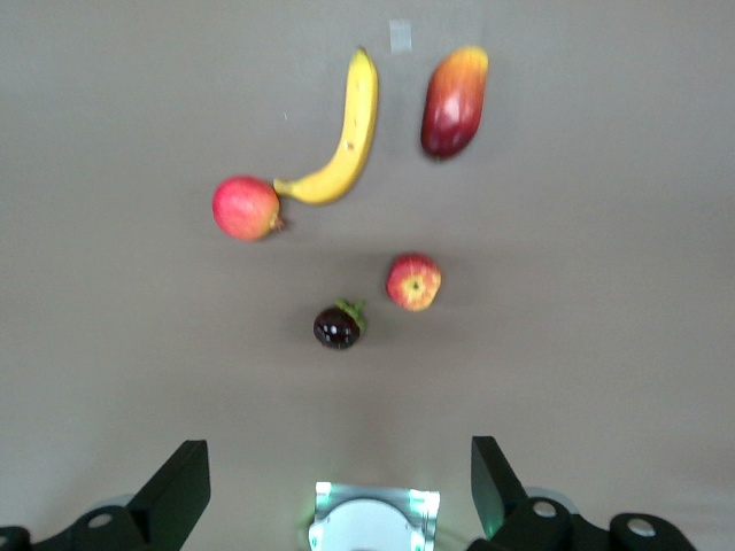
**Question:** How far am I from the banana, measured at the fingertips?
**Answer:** 16.2 inches

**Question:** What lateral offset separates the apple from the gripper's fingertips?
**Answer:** right: 2.3 inches

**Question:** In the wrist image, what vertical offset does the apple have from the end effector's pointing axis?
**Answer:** up: 1.1 inches

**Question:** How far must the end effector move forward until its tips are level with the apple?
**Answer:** 14.5 inches

